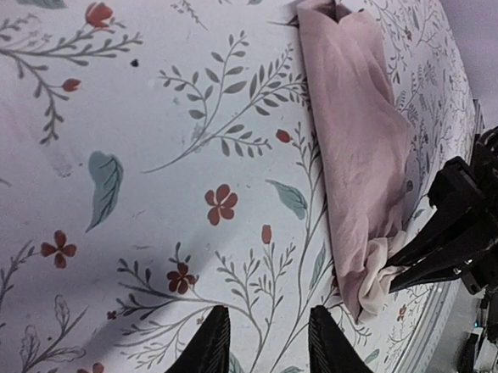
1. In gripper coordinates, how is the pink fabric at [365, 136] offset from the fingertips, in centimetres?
5.9 to the right; 3.2 up; 10.4 forward
